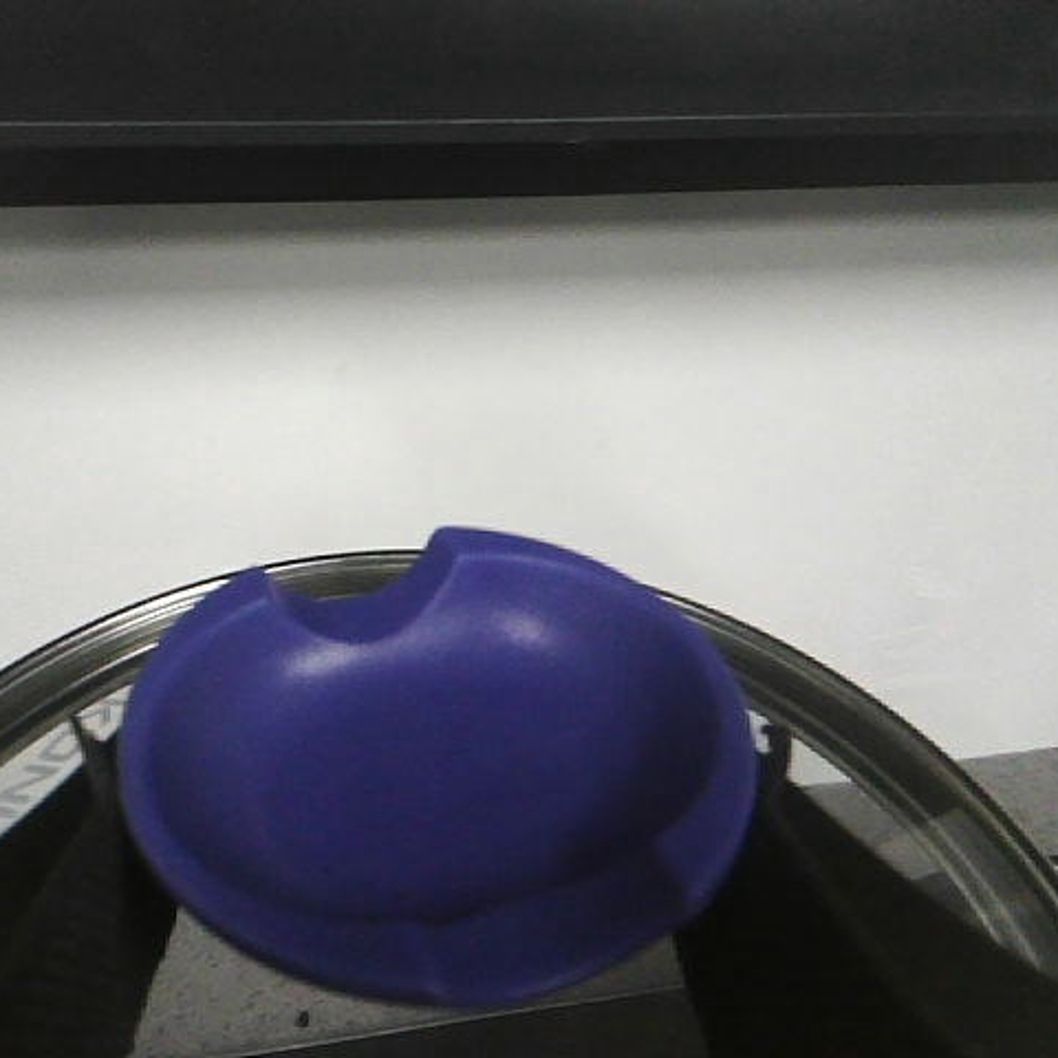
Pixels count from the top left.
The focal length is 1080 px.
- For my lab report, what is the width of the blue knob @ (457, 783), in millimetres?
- 56 mm
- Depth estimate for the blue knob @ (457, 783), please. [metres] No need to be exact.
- 0.11 m
